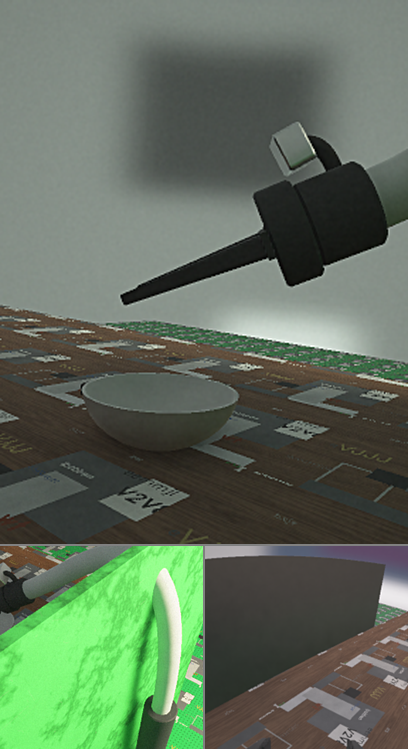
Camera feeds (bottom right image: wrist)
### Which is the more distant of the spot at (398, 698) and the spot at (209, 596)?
spot at (209, 596)

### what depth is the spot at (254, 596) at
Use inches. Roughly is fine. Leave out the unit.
26

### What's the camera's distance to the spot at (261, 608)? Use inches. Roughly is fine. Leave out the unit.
27

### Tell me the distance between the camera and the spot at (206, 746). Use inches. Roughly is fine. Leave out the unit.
12

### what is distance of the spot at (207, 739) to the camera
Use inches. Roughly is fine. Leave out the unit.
13

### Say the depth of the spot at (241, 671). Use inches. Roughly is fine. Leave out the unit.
28

